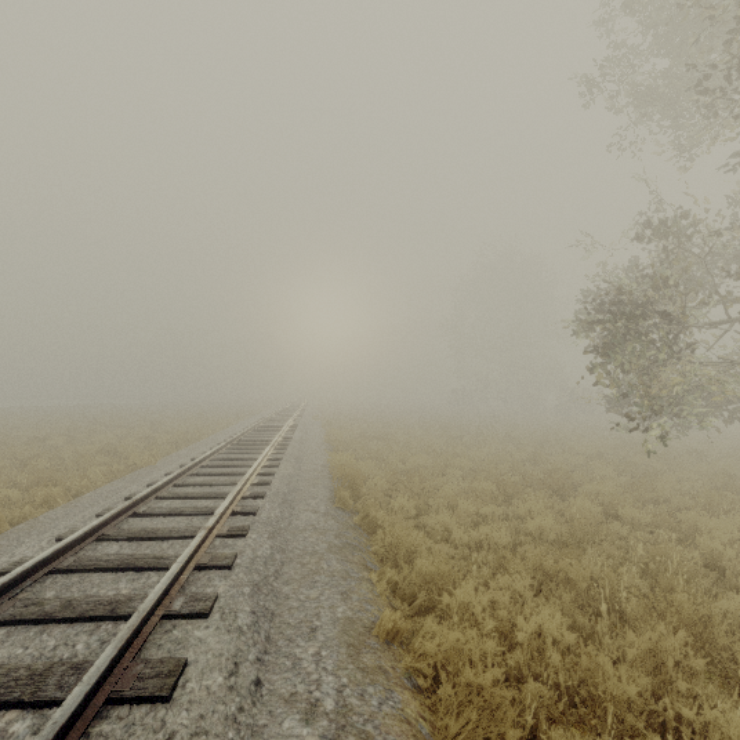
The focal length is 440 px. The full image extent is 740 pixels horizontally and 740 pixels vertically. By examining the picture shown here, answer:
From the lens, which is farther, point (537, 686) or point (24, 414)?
point (24, 414)

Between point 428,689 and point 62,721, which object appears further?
point 428,689

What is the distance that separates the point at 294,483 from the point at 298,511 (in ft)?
7.03

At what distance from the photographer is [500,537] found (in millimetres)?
7214

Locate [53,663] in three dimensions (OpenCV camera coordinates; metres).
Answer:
(-2.35, 2.18, 3.11)

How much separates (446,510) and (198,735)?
686cm

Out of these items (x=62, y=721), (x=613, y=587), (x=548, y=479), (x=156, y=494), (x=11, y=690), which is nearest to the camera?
(x=62, y=721)

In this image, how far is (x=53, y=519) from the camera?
714 centimetres

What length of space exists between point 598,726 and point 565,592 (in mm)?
2163

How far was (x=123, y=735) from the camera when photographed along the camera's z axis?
2.54 meters

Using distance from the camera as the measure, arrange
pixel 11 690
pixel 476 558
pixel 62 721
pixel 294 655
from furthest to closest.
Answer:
1. pixel 476 558
2. pixel 294 655
3. pixel 11 690
4. pixel 62 721

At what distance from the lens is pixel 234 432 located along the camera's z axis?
19607 mm

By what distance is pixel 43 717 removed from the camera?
8.73 ft

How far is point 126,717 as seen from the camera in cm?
268

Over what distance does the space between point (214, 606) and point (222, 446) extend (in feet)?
34.2

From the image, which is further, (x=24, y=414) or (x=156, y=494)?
(x=24, y=414)

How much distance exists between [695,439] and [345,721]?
79.5ft

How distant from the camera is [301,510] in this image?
8.01 m

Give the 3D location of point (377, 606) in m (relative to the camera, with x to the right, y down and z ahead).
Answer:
(0.08, 2.65, 4.78)

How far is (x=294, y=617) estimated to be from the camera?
4222mm

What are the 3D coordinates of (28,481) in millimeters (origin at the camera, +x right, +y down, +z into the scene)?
(-7948, 2608, 10004)

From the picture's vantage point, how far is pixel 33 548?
17.9 ft
